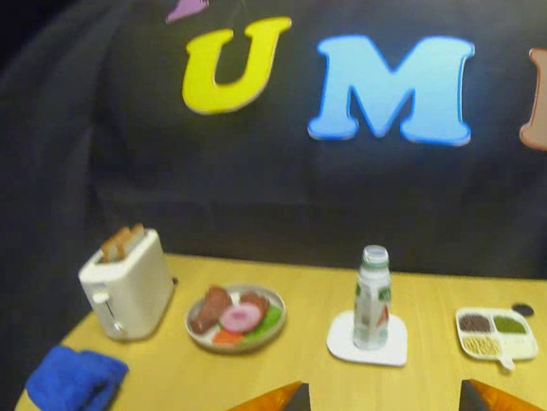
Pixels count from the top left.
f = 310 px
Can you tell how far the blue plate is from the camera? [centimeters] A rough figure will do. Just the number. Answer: Not in frame
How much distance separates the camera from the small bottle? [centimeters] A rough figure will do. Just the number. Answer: 41
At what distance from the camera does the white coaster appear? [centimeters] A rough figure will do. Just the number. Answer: 47
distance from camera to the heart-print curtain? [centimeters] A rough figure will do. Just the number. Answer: Not in view
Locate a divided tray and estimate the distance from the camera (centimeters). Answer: (495, 333), 40 cm
